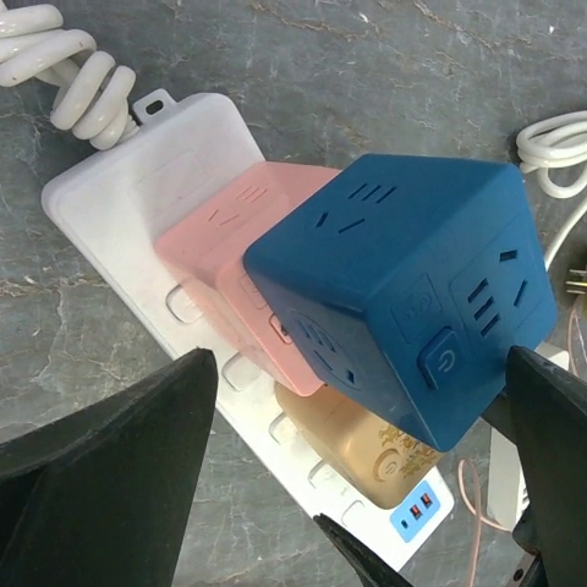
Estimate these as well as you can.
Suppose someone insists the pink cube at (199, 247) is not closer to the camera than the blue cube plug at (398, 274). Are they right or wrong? right
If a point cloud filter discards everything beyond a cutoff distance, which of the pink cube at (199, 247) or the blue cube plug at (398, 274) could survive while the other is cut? the blue cube plug
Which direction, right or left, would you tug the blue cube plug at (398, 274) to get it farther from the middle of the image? right
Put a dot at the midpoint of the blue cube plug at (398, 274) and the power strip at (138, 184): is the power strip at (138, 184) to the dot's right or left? left
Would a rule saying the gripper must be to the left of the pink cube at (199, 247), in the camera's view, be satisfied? no
